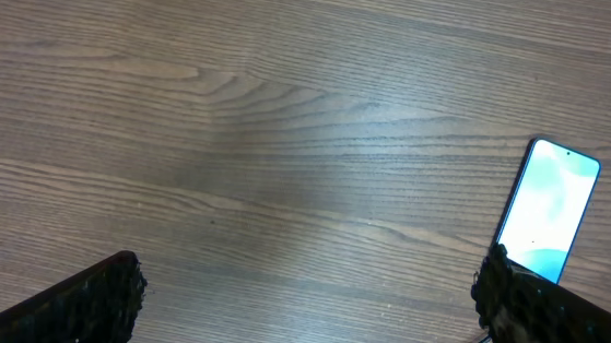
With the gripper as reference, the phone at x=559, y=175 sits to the right.
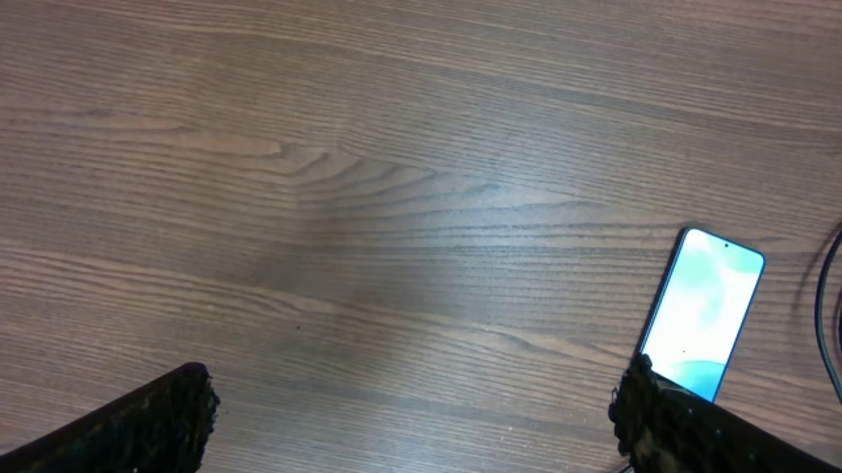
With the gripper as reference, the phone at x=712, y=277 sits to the right.
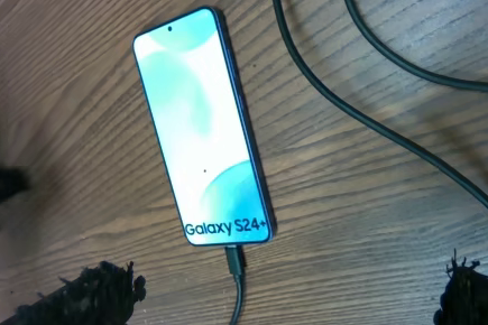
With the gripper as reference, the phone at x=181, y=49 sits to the left.
